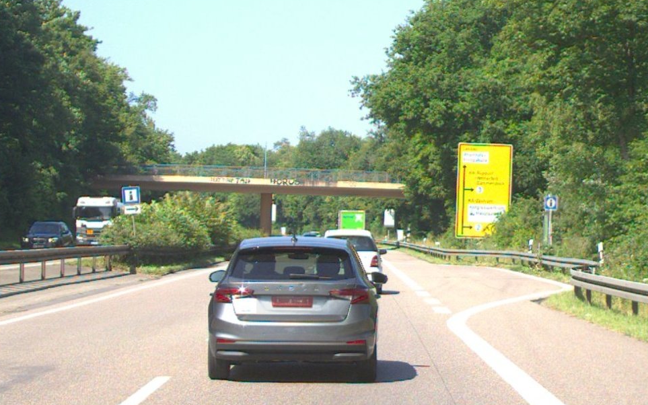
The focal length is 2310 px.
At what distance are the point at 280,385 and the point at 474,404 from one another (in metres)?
2.99

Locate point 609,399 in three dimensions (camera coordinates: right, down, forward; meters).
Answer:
(2.63, 1.81, 21.17)

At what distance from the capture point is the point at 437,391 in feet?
72.1

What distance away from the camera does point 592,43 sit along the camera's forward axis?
232 feet

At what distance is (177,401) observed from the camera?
20.4 m

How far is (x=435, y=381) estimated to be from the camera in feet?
77.5

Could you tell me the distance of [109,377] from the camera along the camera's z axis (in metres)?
23.4

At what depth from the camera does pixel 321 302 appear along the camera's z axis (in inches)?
847

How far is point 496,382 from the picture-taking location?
932 inches

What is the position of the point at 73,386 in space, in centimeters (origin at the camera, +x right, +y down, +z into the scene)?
(-242, 177, 2231)

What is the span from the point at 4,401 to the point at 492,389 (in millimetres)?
5001

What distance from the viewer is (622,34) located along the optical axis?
69.0 m

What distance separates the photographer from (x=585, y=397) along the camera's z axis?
70.6ft

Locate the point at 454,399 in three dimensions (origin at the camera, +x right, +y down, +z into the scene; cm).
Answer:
(119, 179, 2103)
